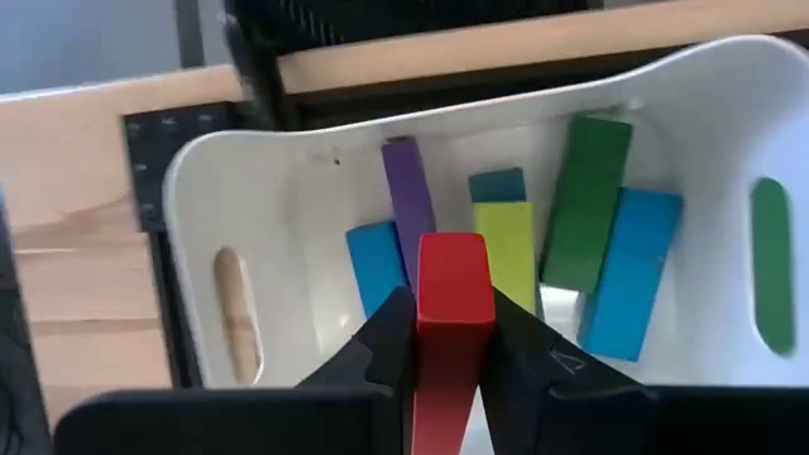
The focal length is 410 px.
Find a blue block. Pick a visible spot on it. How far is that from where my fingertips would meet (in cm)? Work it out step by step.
Where the fingertips would meet: pixel (446, 302), depth ≈ 11.0 cm
Blue block: pixel (620, 303), depth ≈ 18.3 cm
Ahead = object depth - fingertip depth = 18.3 - 11.0 = 7.3 cm
Right of the fingertips ≈ 8.5 cm
Down from the fingertips ≈ 1.4 cm
Total distance = √(ahead² + right² + down²) = √(7.3² + 8.5² + 1.4²) = 11.3 cm
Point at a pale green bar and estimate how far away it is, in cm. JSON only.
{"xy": [503, 219], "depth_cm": 18.0}
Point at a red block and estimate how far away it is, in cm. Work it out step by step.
Pixel: (456, 295)
Opposite edges: (419, 343), (486, 345)
Apparent span = √((486 - 419)² + (345 - 343)²) = 67 px
Physical span ≈ 1.3 cm
Depth = focal length × physical span / apparent span = 410 × 1.3 / 67 = 8.0 cm
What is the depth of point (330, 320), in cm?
22.4
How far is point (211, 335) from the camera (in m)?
0.16
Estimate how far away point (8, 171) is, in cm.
25.7
